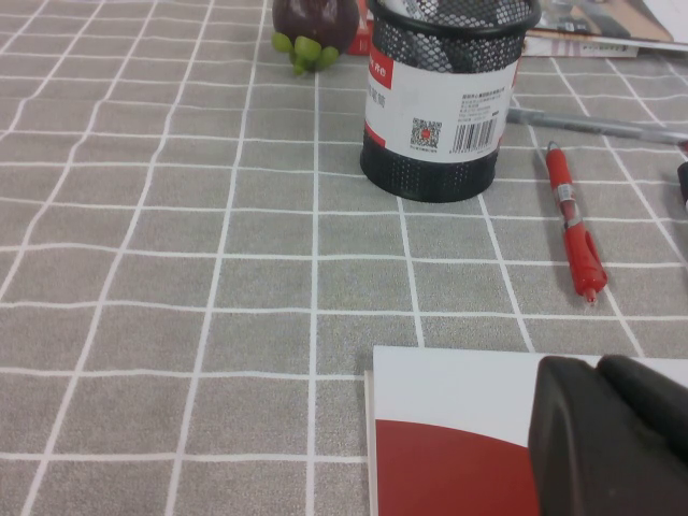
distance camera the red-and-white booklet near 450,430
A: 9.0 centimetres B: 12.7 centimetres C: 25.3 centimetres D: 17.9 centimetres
C
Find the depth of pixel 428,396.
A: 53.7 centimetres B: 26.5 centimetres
B
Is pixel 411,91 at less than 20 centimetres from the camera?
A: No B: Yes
A
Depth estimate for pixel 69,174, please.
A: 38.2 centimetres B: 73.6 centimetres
A
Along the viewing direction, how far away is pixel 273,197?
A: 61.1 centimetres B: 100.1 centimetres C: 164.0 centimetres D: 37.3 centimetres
D
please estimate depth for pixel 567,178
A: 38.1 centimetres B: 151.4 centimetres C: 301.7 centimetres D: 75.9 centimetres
A
